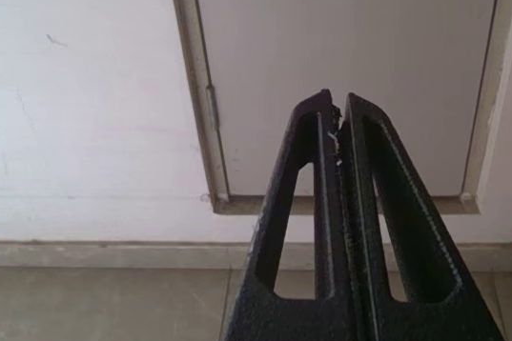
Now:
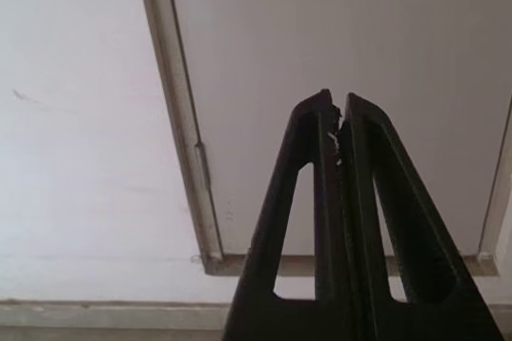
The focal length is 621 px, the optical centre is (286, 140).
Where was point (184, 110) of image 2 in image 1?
[197, 55]
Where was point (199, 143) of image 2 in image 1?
[210, 85]
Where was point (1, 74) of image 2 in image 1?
[35, 19]
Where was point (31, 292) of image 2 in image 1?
[54, 233]
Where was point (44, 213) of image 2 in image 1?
[68, 154]
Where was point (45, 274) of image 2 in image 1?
[67, 215]
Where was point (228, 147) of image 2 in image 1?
[235, 90]
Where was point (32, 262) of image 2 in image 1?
[56, 202]
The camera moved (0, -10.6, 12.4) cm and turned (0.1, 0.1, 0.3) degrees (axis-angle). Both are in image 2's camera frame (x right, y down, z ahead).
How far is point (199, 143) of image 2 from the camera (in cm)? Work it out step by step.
Same point in image 1: (210, 85)
Lens distortion: small
With the camera's turn undone = (210, 85) rotated by (-0.1, -0.1, -0.3) degrees = (209, 86)
Parallax in y = 86 - 143 = -57 px
Pixels from centre = 86 - 140 = -54 px
Depth = (focal length * move down - pixels from centre * move ahead) / parallax = (621 * (-10.6) - (-54) * 12.4) / (-57) = (-6582.6 - (-669.6)) / (-57) = -5913 / (-57) = 103.7 cm
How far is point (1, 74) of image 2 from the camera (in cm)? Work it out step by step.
Same point in image 1: (35, 19)
Lens distortion: small
With the camera's turn undone = (35, 19) rotated by (-0.1, -0.1, -0.3) degrees = (33, 21)
Parallax in y = 21 - 74 = -53 px
Pixels from centre = 21 - 140 = -119 px
Depth = (focal length * move down - pixels from centre * move ahead) / parallax = (621 * (-10.6) - (-119) * 12.4) / (-53) = (-6582.6 - (-1475.6)) / (-53) = -5107 / (-53) = 96.4 cm
